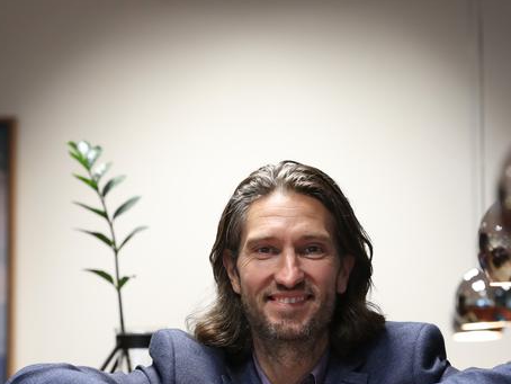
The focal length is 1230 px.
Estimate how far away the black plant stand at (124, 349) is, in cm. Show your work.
Edge pixels: (100, 369), (152, 333)
True size: about 22.8 cm
Size in pixels = sqrt((152 - 100)^2 + (369 - 333)^2) = 63 px
Depth = focal length * true size / size in pixels = 1230 * 22.8 / 63 = 445.1 cm
